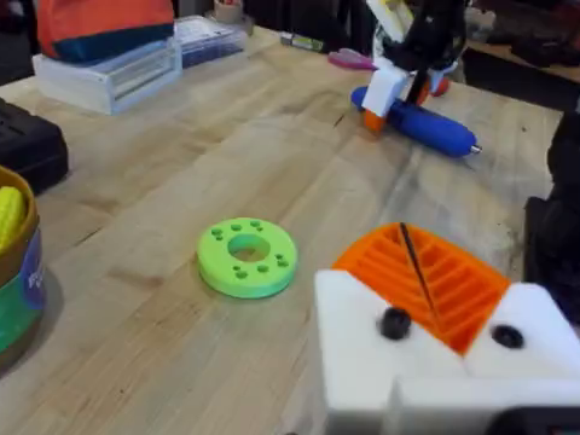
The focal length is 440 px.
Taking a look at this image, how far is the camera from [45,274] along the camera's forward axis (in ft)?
1.175

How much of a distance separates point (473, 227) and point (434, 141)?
17.2 cm

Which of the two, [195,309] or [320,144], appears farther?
[320,144]

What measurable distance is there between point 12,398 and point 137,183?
0.813 ft

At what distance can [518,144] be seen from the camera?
27.32 inches

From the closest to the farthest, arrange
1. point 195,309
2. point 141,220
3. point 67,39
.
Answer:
point 195,309, point 141,220, point 67,39

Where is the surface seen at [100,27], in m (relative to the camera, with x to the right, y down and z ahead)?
(-0.245, -0.247, 0.575)

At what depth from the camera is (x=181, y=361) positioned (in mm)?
313

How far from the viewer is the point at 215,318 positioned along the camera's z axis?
347 millimetres

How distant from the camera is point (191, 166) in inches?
20.32

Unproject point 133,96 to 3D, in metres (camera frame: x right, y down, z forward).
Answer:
(-0.217, -0.168, 0.614)

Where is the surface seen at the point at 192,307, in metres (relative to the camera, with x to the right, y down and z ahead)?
(-0.078, 0.072, 0.352)

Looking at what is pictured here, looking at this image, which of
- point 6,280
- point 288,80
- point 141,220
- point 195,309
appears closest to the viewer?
point 6,280

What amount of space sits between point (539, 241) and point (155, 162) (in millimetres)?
422

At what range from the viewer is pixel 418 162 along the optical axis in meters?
0.600

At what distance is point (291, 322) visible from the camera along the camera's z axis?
0.355m

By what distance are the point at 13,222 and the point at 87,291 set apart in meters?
0.093

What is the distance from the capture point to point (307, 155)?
57.3 cm

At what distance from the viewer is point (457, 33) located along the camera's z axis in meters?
0.583

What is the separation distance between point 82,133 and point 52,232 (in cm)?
18.7

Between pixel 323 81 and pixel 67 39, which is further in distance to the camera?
pixel 323 81

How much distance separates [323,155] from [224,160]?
5.17 inches

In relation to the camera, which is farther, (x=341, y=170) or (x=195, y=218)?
(x=341, y=170)
